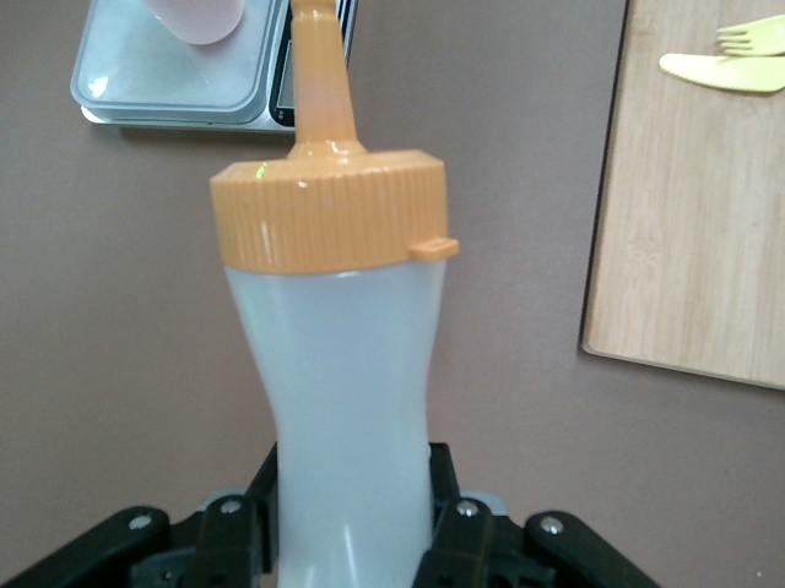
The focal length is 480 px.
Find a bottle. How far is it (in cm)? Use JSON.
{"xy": [336, 245], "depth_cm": 9.6}
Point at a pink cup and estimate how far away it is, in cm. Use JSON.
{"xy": [194, 21], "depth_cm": 30.8}
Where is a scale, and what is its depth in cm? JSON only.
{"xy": [137, 76], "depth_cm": 33.6}
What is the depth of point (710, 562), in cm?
27.0
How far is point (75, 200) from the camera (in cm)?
36.8
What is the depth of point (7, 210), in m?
0.37
